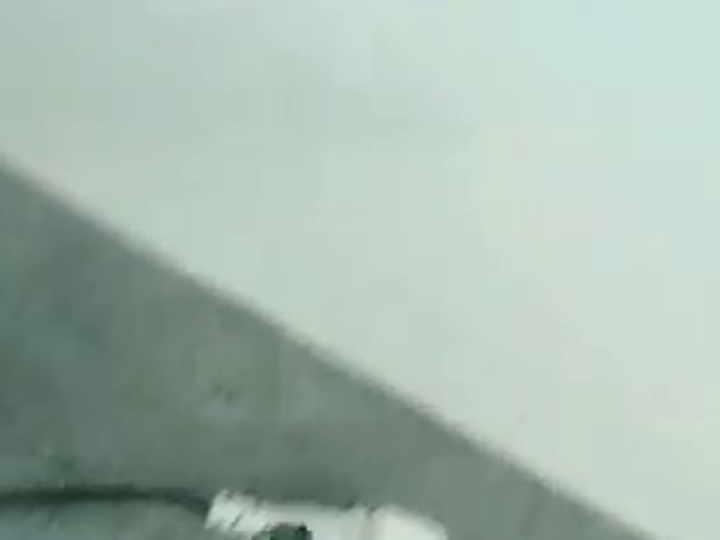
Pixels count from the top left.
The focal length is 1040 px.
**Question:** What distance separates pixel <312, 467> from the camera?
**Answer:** 283 millimeters

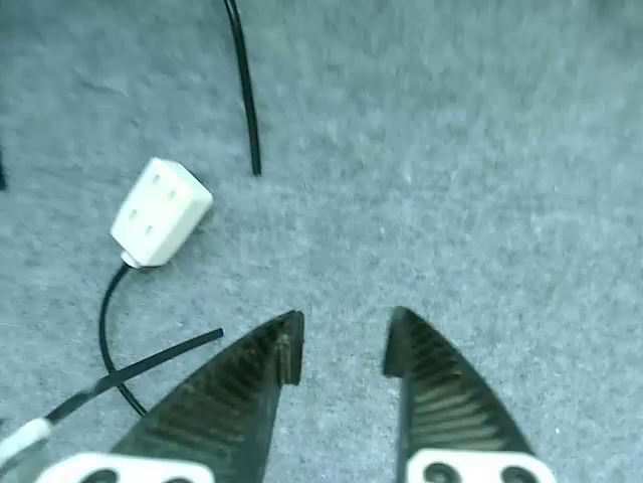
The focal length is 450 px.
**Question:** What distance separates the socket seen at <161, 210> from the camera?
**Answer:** 223 millimeters

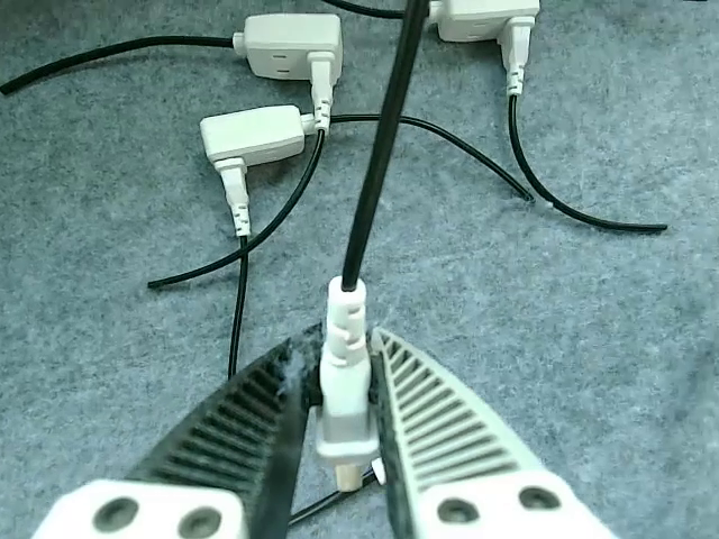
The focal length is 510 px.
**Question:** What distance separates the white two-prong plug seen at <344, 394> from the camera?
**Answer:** 114 millimeters

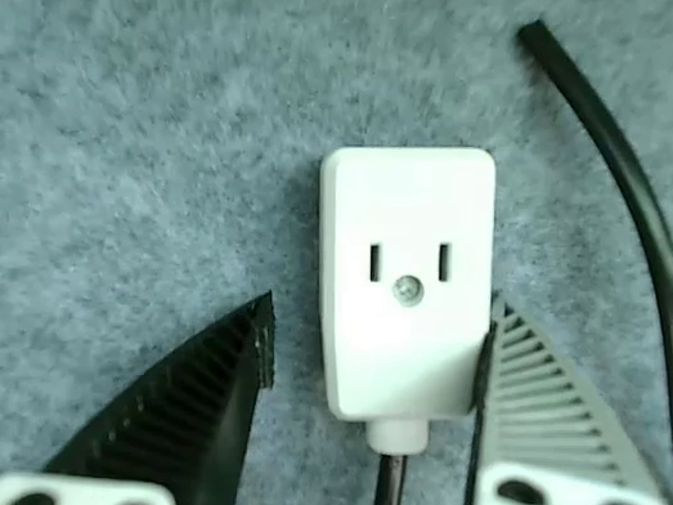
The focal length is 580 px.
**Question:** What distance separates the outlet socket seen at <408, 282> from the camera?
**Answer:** 115 millimeters

